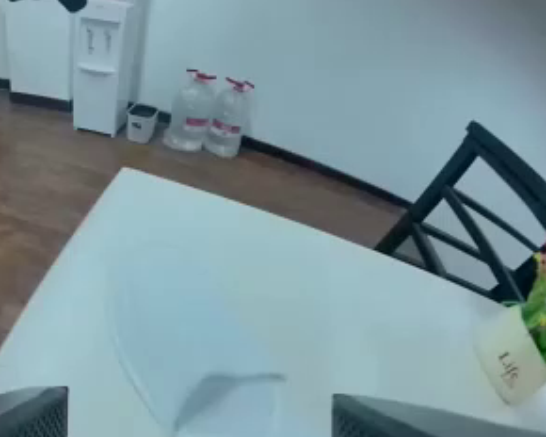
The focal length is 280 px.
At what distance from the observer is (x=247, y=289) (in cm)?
27.0

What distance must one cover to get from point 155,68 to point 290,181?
133.6cm

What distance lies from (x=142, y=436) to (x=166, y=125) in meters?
2.325

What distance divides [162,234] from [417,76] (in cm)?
244.6

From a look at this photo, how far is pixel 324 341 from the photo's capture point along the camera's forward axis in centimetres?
26.2

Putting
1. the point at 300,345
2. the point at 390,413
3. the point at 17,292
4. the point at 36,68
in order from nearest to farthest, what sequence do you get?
the point at 390,413
the point at 300,345
the point at 17,292
the point at 36,68

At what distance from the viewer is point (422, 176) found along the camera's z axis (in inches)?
105.09

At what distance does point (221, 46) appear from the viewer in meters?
1.871

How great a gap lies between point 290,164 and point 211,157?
747 millimetres

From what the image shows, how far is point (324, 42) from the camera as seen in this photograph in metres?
1.915

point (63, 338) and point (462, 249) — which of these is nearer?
point (63, 338)

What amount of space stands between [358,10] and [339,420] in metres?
2.328

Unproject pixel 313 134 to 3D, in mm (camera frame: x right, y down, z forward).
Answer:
(341, -687, 2378)

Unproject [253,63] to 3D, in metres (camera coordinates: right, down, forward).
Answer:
(-0.106, -1.120, 1.971)

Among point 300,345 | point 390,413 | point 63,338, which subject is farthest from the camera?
point 300,345

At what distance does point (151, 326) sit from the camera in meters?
0.198

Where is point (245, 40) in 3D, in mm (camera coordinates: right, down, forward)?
(-144, -1245, 1867)

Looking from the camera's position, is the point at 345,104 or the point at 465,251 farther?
the point at 345,104

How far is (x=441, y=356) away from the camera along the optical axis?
319 millimetres

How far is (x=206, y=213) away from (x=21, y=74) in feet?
7.982

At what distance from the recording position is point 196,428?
0.157m

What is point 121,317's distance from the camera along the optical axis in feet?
0.628

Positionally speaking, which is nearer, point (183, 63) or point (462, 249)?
point (462, 249)
